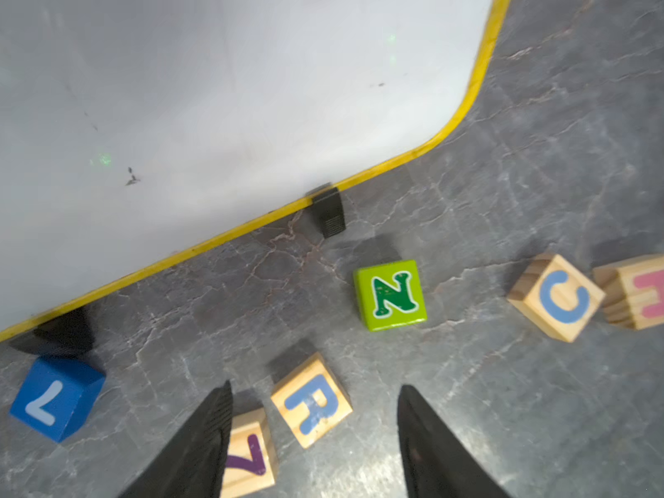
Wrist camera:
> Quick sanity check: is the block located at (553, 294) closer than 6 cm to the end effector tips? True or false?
false
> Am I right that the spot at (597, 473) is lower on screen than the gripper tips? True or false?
true
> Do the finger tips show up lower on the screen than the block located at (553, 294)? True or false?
true
